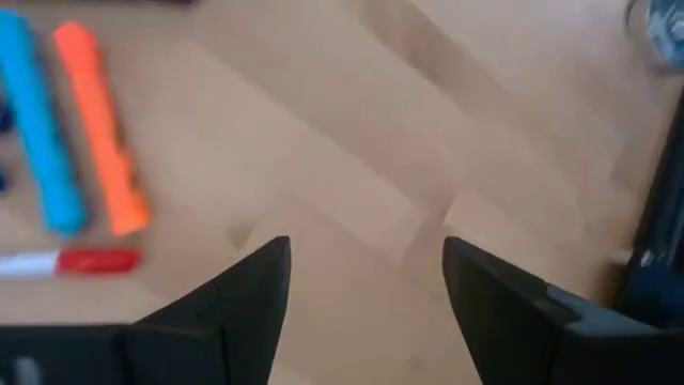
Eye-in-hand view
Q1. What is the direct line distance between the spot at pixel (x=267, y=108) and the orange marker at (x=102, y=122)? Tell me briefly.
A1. Roughly 9.7 cm.

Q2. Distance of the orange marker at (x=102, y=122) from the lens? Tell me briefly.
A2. 19.4 cm, roughly.

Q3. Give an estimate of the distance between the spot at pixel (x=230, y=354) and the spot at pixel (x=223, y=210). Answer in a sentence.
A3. I get 17.7 cm.

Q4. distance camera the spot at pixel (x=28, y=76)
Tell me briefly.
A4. Close to 18.6 cm.

